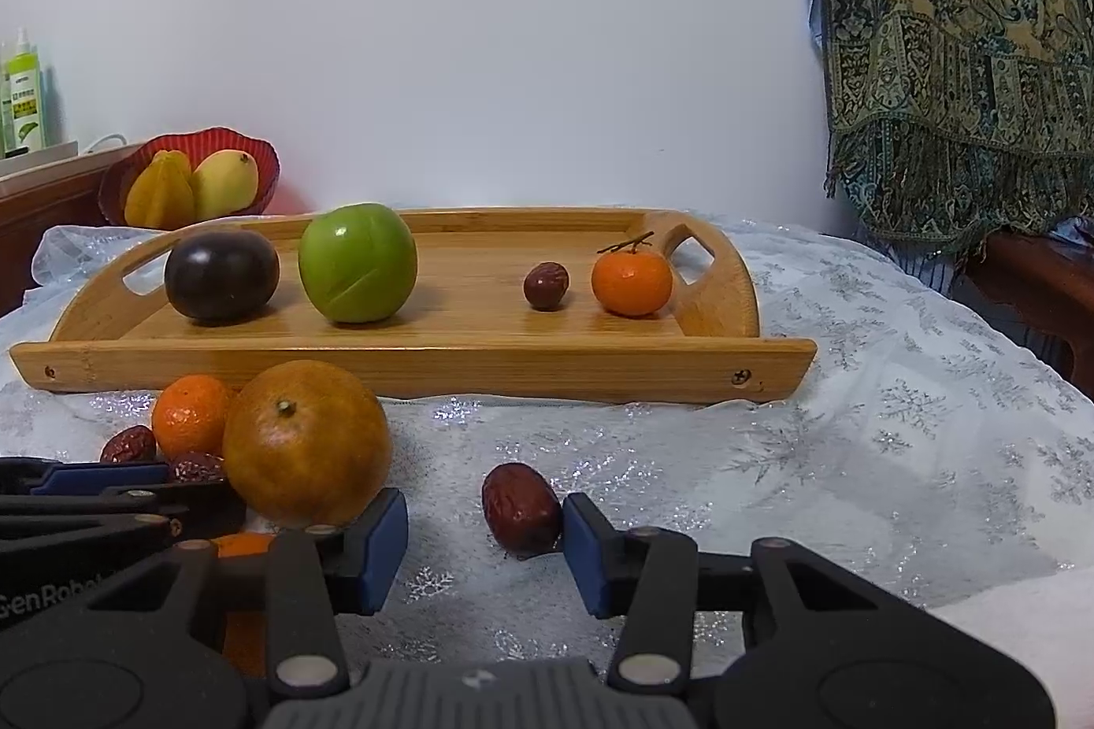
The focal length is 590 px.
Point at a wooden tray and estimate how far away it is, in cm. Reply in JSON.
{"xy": [708, 344], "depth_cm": 20.9}
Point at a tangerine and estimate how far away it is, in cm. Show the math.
Pixel: (629, 279)
Edges: (593, 294), (670, 265)
Span in the image = √((670 − 593)² + (294 − 265)²) = 82 px
Physical span ≈ 4.1 cm
Distance from the camera = focal length × physical span / span in the image = 590 × 4.1 / 82 = 29.5 cm
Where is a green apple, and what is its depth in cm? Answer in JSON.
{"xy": [358, 251], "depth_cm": 25.8}
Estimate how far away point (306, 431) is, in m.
0.157
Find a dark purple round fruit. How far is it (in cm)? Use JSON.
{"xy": [218, 276], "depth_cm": 28.3}
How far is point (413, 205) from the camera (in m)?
0.752
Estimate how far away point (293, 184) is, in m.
0.750
